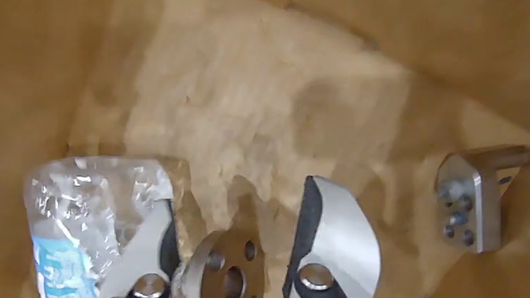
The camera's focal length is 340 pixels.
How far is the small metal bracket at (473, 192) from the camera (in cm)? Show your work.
Actual span ≈ 4.6 cm
Endpoints: (455, 246), (490, 148)
Span in the image = sqrt((490 - 455)^2 + (246 - 148)^2) = 104 px
Distance from the camera = focal length * actual span / span in the image = 340 * 4.6 / 104 = 15.0 cm
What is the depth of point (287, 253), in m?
0.185
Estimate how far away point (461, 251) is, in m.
0.163
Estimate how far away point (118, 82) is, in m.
0.186
